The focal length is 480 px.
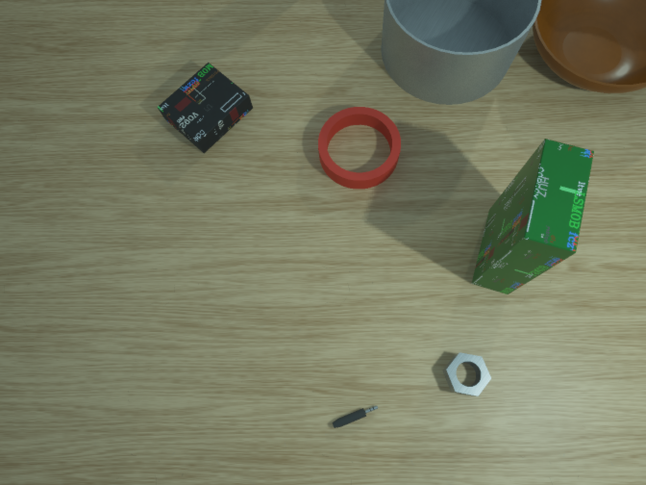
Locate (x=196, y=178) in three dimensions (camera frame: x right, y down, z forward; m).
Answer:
(-0.151, -0.076, 0.579)

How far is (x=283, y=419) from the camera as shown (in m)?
0.493

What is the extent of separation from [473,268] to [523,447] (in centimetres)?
18.6

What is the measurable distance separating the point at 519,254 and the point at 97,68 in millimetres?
564

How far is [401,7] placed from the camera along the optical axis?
24.72 inches

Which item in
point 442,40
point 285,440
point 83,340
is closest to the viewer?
point 285,440

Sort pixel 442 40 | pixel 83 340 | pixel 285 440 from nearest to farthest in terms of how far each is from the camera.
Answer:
1. pixel 285 440
2. pixel 83 340
3. pixel 442 40

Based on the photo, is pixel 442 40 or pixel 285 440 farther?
pixel 442 40

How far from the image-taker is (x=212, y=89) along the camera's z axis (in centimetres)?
58.2

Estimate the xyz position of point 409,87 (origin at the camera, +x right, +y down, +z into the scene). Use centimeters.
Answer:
(10.5, -19.0, 59.0)

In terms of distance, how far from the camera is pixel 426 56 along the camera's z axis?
52.3 cm

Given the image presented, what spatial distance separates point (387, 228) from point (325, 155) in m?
0.110

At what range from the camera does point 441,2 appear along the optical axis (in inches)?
25.09

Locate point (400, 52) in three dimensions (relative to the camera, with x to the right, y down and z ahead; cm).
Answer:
(8.8, -21.7, 55.1)

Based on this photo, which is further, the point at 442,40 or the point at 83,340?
the point at 442,40

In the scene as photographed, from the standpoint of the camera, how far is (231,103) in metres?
0.576

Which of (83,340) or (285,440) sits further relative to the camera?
(83,340)

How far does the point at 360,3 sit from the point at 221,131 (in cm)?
26.2

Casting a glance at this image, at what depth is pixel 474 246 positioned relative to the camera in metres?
0.539

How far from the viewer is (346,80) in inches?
24.09

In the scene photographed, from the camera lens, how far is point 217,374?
0.509 meters

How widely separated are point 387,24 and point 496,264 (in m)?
0.299

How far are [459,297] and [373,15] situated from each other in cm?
38.8
